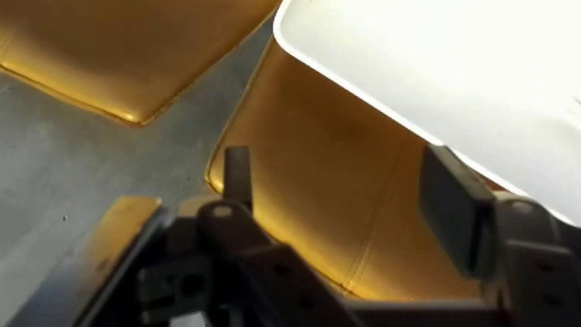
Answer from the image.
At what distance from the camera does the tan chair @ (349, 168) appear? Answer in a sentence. From the lens, the tan chair @ (349, 168) is about 58.7cm away.
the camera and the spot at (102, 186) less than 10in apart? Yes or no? No.
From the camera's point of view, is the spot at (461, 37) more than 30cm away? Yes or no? Yes.
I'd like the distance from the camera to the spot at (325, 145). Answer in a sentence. The spot at (325, 145) appears at a camera distance of 58.9cm.
